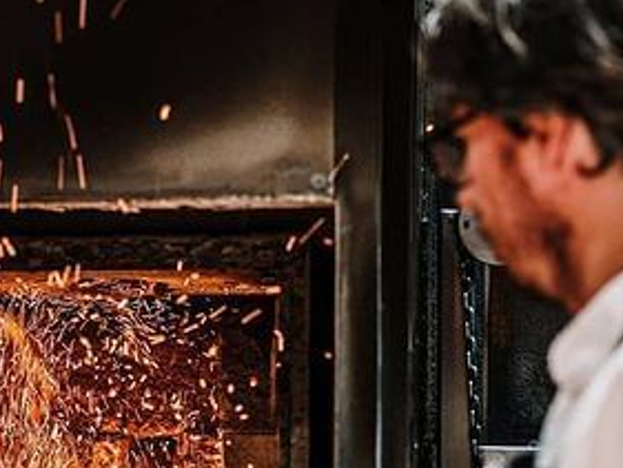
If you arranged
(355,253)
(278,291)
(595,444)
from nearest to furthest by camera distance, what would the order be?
(595,444), (355,253), (278,291)

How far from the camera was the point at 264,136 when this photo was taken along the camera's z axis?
393 centimetres

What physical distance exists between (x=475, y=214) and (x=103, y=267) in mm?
2260

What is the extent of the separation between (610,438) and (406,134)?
218 cm

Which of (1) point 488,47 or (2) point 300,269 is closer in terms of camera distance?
(1) point 488,47

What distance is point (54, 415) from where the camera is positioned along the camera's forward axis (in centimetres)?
575

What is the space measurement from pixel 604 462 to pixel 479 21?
1.87ft

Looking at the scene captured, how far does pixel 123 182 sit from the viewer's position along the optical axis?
394 cm

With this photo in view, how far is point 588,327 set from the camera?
6.85 feet

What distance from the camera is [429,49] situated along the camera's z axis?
7.39 feet

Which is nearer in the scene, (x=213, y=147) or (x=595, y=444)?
(x=595, y=444)

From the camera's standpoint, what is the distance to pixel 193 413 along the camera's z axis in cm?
561

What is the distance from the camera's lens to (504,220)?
2.14 m

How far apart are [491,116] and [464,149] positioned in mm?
141

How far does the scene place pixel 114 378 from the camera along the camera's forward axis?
18.7ft

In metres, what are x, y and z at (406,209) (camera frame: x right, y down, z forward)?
(0.20, -0.05, 3.93)

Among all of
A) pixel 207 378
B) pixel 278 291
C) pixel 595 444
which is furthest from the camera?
pixel 207 378

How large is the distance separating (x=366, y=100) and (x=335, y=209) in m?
0.24

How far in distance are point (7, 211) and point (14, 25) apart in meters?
0.40

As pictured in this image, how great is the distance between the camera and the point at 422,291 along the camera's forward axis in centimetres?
404

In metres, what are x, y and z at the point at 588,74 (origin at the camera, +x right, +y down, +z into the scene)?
(0.30, -0.17, 2.06)

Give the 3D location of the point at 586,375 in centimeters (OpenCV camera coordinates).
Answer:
(31, 16, 210)

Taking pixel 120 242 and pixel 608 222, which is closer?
pixel 608 222
